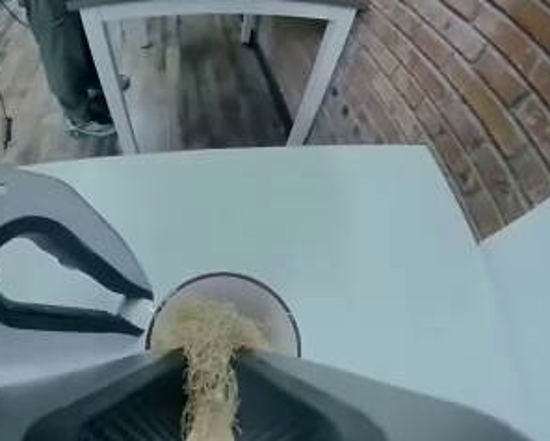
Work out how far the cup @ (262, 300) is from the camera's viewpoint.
Looking through the camera, the cup @ (262, 300) is about 149 millimetres away.
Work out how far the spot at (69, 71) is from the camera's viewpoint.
Looking through the camera, the spot at (69, 71) is about 774 millimetres away.
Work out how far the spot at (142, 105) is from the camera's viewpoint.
Looking through the camera, the spot at (142, 105) is about 1210 millimetres away.
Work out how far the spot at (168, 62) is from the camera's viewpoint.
Looking through the camera, the spot at (168, 62) is about 1385 millimetres away.
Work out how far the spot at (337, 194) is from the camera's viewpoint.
Looking through the camera, the spot at (337, 194) is about 301 millimetres away.
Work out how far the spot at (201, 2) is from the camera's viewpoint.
Looking through the camera, the spot at (201, 2) is about 555 millimetres away.
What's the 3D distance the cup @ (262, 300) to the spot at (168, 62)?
The 3D distance between the cup @ (262, 300) and the spot at (168, 62) comes to 1665 millimetres.
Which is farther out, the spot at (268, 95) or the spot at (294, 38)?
Checking the spot at (268, 95) against the spot at (294, 38), the farther from the camera turns out to be the spot at (268, 95).
